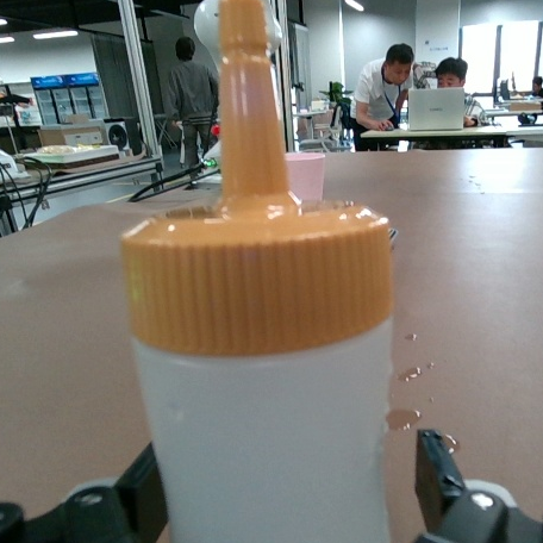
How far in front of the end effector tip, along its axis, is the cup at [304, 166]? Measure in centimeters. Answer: 37.7
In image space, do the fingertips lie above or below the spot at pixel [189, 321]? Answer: below
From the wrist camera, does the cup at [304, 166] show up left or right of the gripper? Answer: left
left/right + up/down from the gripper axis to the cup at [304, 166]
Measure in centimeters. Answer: 2.1 left; 14.2 up
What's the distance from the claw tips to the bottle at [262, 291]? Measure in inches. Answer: 3.9
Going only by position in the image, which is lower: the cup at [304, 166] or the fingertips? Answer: the fingertips
